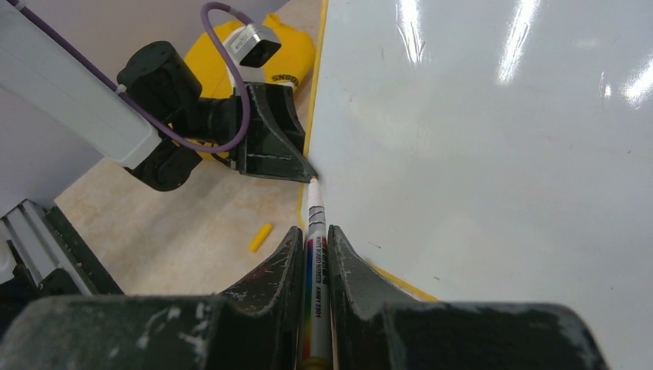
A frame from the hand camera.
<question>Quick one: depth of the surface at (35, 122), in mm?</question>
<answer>569 millimeters or so.</answer>
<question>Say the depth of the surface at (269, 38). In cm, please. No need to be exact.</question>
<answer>It's about 35 centimeters away.</answer>
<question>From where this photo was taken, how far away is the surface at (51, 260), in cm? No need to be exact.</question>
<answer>Maybe 51 centimeters.</answer>
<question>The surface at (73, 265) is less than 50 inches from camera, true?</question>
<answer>yes</answer>
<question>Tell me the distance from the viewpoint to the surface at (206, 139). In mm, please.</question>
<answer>It's about 396 millimeters away.</answer>
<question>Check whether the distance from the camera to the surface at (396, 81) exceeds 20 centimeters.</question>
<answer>yes</answer>
